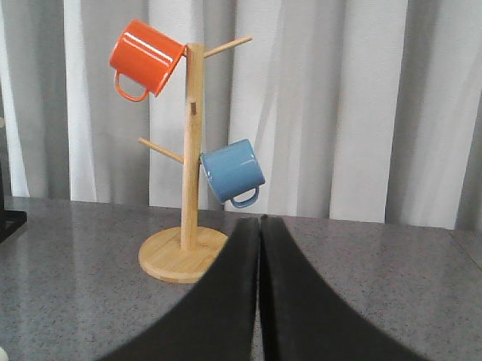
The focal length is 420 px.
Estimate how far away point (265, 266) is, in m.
0.092
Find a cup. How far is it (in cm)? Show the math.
Location: (146, 54)
Edges: (113, 49), (168, 78)
Size in pixels = sqrt((168 - 113)**2 + (78 - 49)**2) = 62 px
True size ~ 6.9 cm
Depth = focal length * true size / size in pixels = 420 * 6.9 / 62 = 46.7 cm
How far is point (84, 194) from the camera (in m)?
0.731
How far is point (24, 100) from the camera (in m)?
0.689
